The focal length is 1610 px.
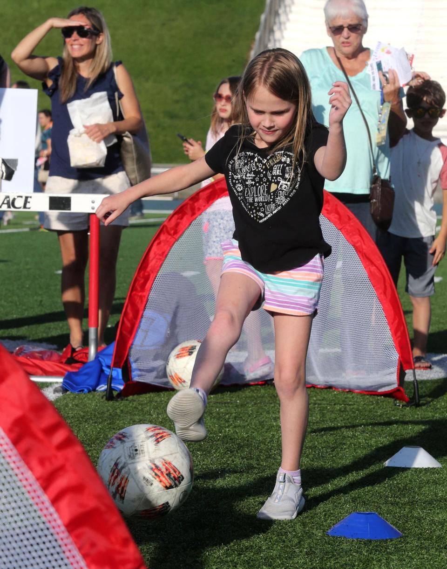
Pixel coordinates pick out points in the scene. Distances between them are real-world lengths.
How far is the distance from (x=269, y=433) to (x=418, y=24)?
163ft

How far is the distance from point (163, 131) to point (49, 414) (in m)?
71.6

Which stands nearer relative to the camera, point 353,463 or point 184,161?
point 353,463

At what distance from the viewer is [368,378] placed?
980 centimetres

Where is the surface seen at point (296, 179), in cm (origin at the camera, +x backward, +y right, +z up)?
(-602, 27, 39)

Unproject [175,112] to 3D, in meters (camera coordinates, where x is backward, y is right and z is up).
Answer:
(-76.69, -2.30, 8.18)

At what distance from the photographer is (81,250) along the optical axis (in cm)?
1141

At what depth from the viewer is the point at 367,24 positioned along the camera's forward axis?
10117 millimetres

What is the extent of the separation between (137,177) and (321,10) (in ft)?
161

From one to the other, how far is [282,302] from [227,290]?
212 mm

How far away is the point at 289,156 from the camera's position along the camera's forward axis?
5996 millimetres

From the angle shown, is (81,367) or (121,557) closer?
(121,557)

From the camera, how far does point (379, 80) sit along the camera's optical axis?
9.94 meters

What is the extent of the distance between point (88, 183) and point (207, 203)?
5.42 ft

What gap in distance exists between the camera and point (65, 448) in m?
3.68

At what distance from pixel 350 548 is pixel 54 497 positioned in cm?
197

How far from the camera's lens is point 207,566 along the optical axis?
509cm

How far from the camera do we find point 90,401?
936cm

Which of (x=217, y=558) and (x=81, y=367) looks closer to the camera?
(x=217, y=558)

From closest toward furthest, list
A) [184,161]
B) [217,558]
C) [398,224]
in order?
[217,558] < [398,224] < [184,161]

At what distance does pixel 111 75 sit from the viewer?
10.9 m

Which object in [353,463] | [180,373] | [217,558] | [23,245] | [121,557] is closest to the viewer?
[121,557]

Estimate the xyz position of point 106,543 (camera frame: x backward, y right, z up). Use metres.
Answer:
(-3.79, -0.27, -0.61)
